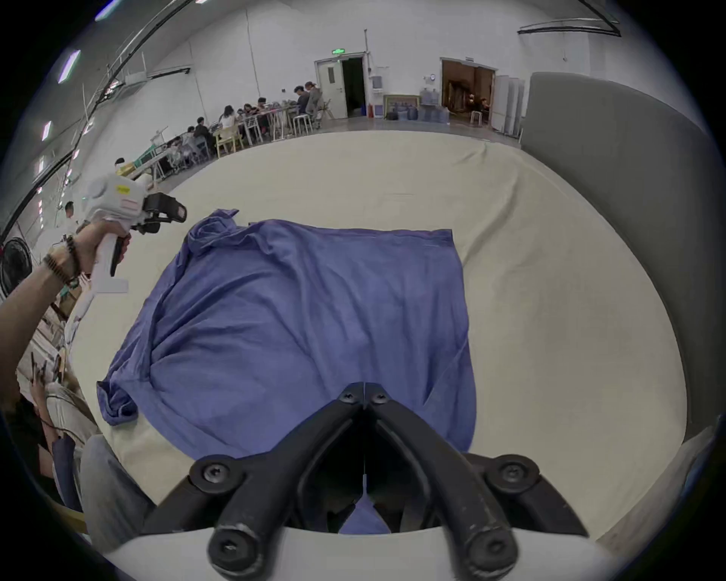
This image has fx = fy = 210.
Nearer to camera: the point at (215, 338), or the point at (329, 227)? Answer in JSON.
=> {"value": "point at (215, 338)"}
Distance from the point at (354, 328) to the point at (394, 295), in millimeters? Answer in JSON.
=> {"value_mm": 62}
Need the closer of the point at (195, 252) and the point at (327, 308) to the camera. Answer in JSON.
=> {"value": "point at (327, 308)"}
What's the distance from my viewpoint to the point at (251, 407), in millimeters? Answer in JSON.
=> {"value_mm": 171}
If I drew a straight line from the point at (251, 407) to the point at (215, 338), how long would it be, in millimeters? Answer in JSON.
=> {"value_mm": 105}
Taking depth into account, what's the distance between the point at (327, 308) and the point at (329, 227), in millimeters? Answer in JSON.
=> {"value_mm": 170}
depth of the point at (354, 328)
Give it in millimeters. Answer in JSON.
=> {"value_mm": 225}
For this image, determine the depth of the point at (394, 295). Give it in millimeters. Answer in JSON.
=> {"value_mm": 249}
